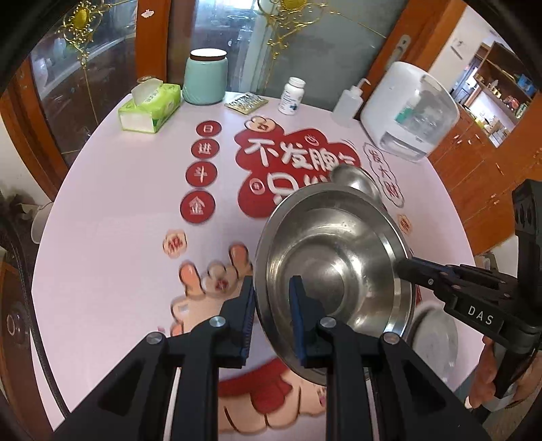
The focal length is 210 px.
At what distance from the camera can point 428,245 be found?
0.410 meters

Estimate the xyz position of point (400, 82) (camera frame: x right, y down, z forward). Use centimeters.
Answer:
(35.0, -39.3, 36.5)

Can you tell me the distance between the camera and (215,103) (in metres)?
0.456

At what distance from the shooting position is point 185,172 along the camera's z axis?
333 millimetres

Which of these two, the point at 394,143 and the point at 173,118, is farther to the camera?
the point at 394,143

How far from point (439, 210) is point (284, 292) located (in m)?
0.648

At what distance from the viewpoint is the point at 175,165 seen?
0.336m

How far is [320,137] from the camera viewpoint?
18.96 inches

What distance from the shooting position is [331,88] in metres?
0.548

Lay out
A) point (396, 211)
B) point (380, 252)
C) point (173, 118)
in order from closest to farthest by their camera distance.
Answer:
point (380, 252), point (173, 118), point (396, 211)

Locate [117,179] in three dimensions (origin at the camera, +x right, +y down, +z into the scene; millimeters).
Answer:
(-273, -91, 294)

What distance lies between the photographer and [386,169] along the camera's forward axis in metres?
0.501

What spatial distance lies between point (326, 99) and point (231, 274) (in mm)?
637

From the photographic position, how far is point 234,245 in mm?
296

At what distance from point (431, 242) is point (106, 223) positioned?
27.55 inches

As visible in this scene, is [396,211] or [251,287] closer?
[251,287]

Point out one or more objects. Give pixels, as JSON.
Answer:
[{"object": "wood-framed glass cabinet", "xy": [102, 78]}]

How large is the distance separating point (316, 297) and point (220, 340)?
113 millimetres
